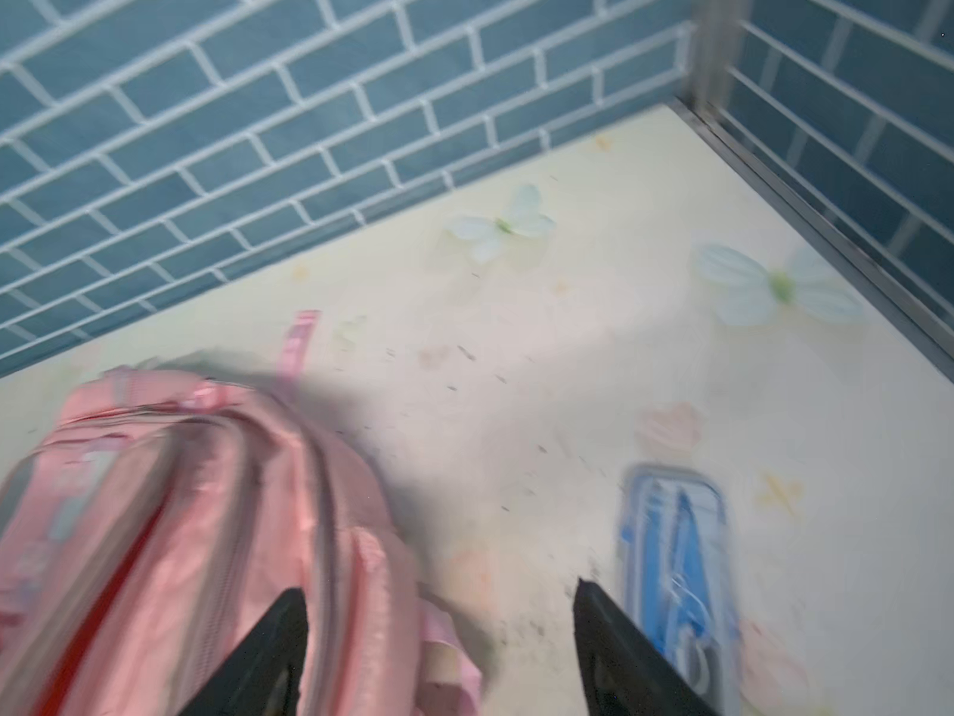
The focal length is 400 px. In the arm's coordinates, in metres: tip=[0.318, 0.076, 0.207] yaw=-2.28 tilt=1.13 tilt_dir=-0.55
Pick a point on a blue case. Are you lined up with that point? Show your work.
Blue case: at (679, 558)
Spot straight below the gripper: (535, 657)
Gap right in the picture ~ 0.093 m
Gap up in the picture ~ 0.043 m
Picture right, in the arm's axes = (cos(yaw), sin(yaw)) = (cos(-2.28), sin(-2.28)) = (-0.651, -0.759)
Picture up, in the arm's axes = (-sin(yaw), cos(yaw)) = (0.759, -0.651)
Move = gap right * picture right + gap up * picture up = 0.093 * (-0.651, -0.759) + 0.043 * (0.759, -0.651) = (-0.028, -0.099) m
New position = tip + move = (0.318, 0.076) + (-0.028, -0.099) = (0.290, -0.023) m
Length of the move = sqrt((-0.028)**2 + (-0.099)**2) = 0.103 m
Lined up (within 0.02 m)? 0.103 >= 0.02, so no
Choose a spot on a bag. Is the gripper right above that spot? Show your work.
Bag: at (162, 527)
Spot straight below the gripper: (535, 657)
Gap right in the picture ~ -0.187 m
Gap up in the picture ~ 0.058 m
Picture right, in the arm's axes = (cos(yaw), sin(yaw)) = (cos(-2.28), sin(-2.28)) = (-0.651, -0.759)
Picture up, in the arm's axes = (-sin(yaw), cos(yaw)) = (0.759, -0.651)
Move = gap right * picture right + gap up * picture up = -0.187 * (-0.651, -0.759) + 0.058 * (0.759, -0.651) = (0.166, 0.104) m
New position = tip + move = (0.318, 0.076) + (0.166, 0.104) = (0.484, 0.180) m
Length of the move = sqrt(0.166**2 + 0.104**2) = 0.196 m
Lined up (within 0.02 m)? 0.196 >= 0.02, so no
